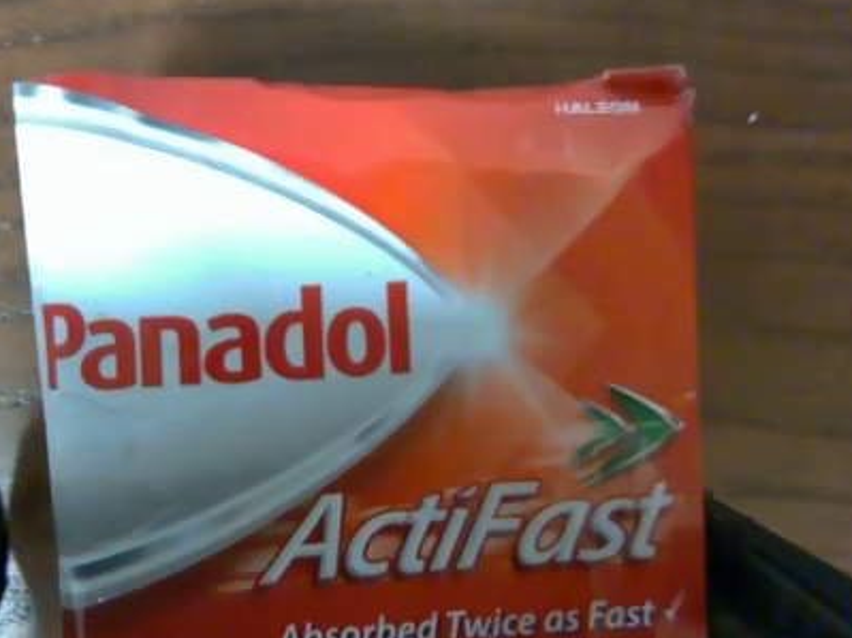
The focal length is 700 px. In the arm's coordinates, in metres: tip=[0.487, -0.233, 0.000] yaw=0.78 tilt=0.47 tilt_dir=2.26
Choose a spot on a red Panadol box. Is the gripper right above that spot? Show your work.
Red Panadol box: at (359, 376)
Going straight down, the gripper lands at: (329, 541)
Gap right in the picture ≈ 0.001 m
Gap up in the picture ≈ 0.025 m
Picture right, in the arm's axes = (cos(yaw), sin(yaw)) = (cos(0.78), sin(0.78)) = (0.711, 0.703)
Picture up, in the arm's axes = (-sin(yaw), cos(yaw)) = (-0.703, 0.711)
Move = gap right × picture right + gap up × picture up = 0.001 × (0.711, 0.703) + 0.025 × (-0.703, 0.711) = (-0.017, 0.018) m
New position = tip + move = (0.487, -0.233) + (-0.017, 0.018) = (0.470, -0.215) m
Length of the move = √((-0.017)² + 0.018²) = 0.025 m
Lined up (within 0.02 m)? 0.025 ≥ 0.02, so no
